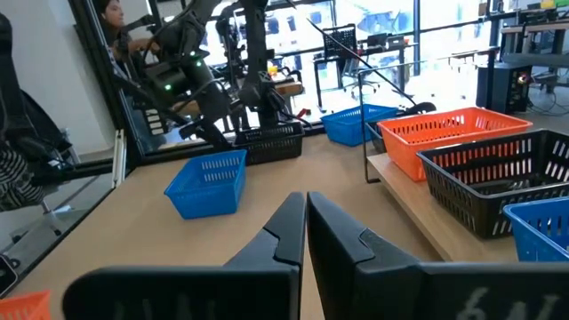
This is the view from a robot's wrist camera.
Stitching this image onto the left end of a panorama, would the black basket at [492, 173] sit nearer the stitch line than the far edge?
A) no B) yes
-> B)
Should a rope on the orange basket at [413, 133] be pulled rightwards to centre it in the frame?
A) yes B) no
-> B)
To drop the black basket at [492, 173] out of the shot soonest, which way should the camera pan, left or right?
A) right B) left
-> B)
